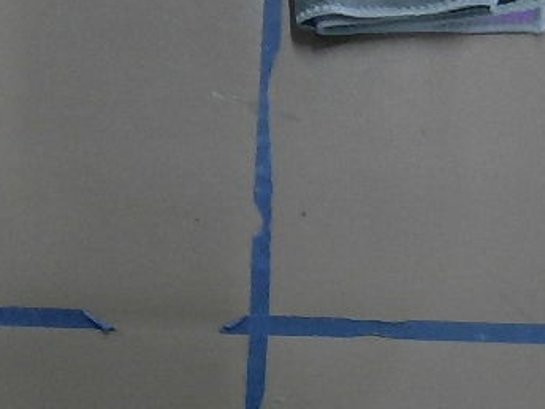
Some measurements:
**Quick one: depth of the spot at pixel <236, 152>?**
roughly 0.38 metres

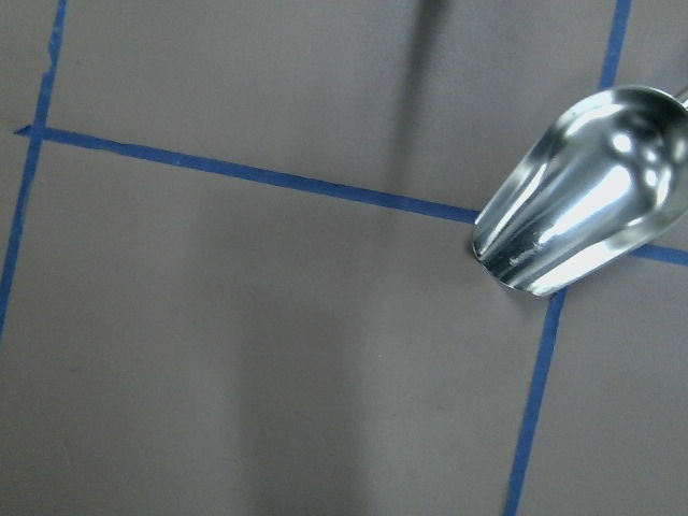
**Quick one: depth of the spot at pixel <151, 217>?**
roughly 0.37 metres

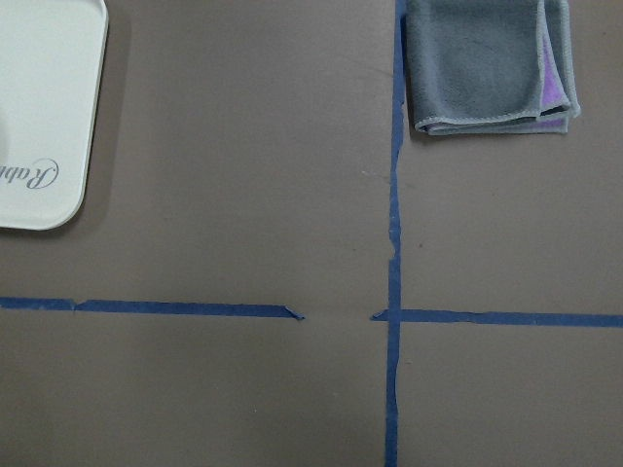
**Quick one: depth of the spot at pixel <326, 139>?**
roughly 0.38 metres

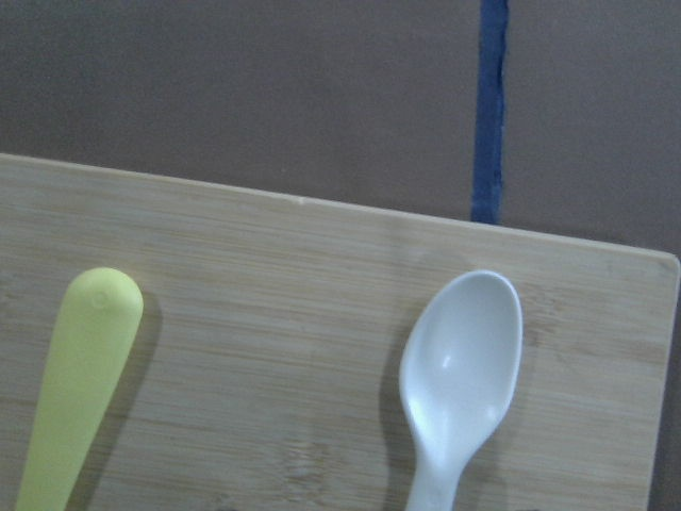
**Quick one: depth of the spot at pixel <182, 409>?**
roughly 0.15 metres

